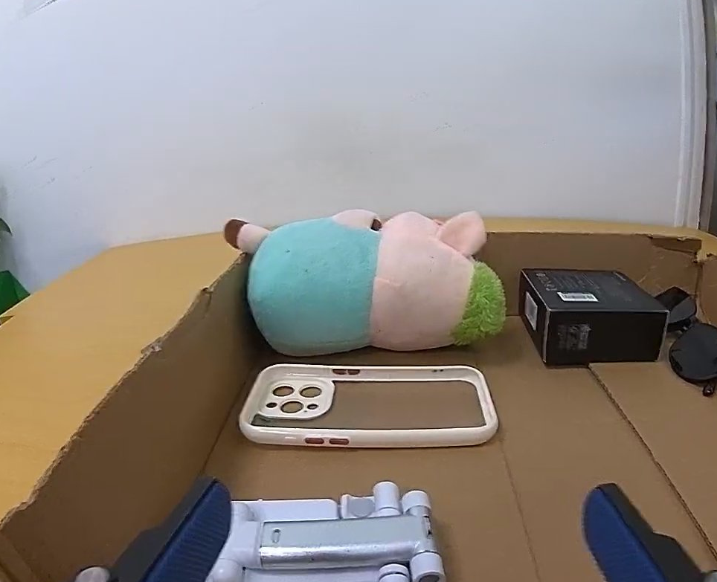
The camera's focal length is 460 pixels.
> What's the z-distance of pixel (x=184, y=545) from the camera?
7.8 cm.
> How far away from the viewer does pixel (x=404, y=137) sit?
81.6 cm.
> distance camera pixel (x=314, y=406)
27.1 cm.
